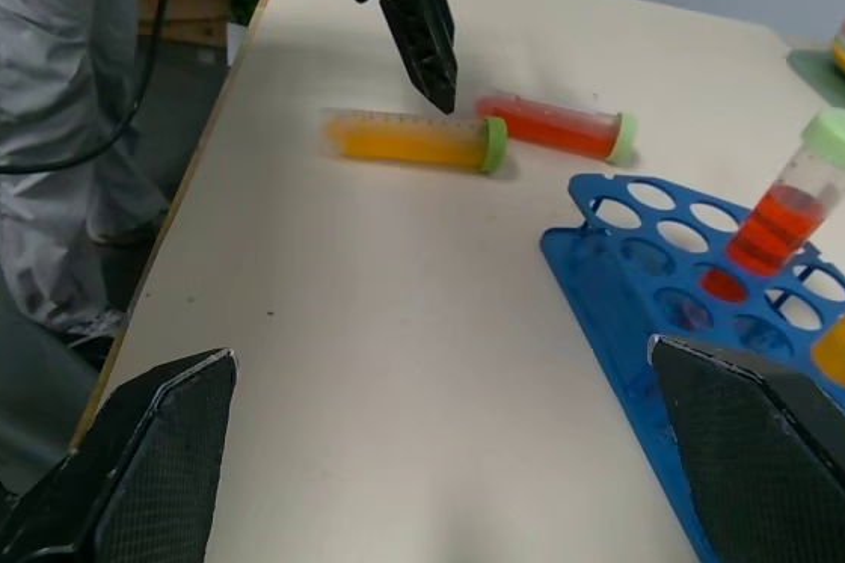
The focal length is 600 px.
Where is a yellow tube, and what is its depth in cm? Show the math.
Position in the image: (361, 135)
Edges: (324, 135), (503, 145)
Apparent size = sqrt((503 - 324)**2 + (145 - 135)**2) = 179 px
Real size ~ 10.9 cm
Distance from the camera = focal length * real size / apparent size = 600 * 10.9 / 179 = 36.5 cm
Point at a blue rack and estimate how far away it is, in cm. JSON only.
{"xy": [629, 279], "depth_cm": 26.8}
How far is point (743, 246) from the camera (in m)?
0.29
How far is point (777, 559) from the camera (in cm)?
6.9
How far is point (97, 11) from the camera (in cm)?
88.6
